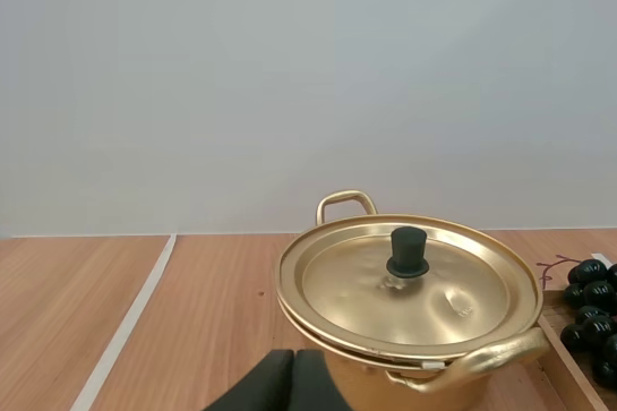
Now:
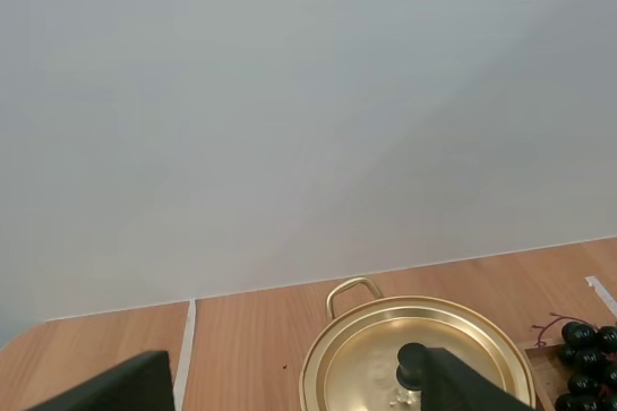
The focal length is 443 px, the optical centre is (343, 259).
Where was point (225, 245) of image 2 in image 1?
[219, 171]
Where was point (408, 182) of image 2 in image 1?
[415, 127]
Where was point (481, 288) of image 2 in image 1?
hidden
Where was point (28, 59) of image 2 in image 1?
out of view
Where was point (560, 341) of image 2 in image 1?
[566, 285]
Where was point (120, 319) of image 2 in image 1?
[93, 242]
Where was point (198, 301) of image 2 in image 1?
[179, 236]
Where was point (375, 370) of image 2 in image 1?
[363, 262]
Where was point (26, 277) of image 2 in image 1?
[3, 178]
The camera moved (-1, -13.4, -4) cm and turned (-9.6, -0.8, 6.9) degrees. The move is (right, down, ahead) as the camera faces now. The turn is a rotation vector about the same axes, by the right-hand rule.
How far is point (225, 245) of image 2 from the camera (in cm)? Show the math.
Match in image 1: (219, 171)
Lens distortion: small
Corrected for the turn = (219, 171) rotated by (9.6, 0.8, -6.9) degrees = (205, 107)
Shift in y = 107 - 245 = -138 px
Pixels from centre = 107 - 259 = -152 px
Depth = (focal length * move down - pixels from centre * move ahead) / shift = (443 * (-13.4) - (-152) * (-4)) / (-138) = (-5936.2 - 608) / (-138) = -6544.2 / (-138) = 47.4 cm
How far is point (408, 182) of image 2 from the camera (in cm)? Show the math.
Match in image 1: (415, 127)
Lens distortion: small
Corrected for the turn = (415, 127) rotated by (9.6, 0.8, -6.9) degrees = (404, 32)
Shift in y = 32 - 182 = -150 px
Pixels from centre = 32 - 259 = -227 px
Depth = (focal length * move down - pixels from centre * move ahead) / shift = (443 * (-13.4) - (-227) * (-4)) / (-150) = (-5936.2 - 908) / (-150) = -6844.2 / (-150) = 45.6 cm
